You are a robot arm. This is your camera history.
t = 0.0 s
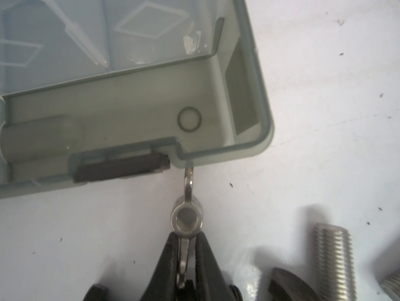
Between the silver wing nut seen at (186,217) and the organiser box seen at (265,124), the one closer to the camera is the organiser box.
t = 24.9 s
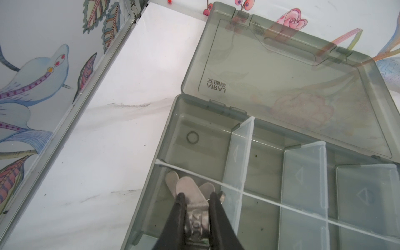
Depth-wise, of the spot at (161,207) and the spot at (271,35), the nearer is the spot at (161,207).
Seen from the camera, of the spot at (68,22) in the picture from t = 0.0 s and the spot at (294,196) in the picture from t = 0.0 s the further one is the spot at (294,196) in the picture from t = 0.0 s.
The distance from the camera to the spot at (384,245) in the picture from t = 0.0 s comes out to 10.5 centimetres.
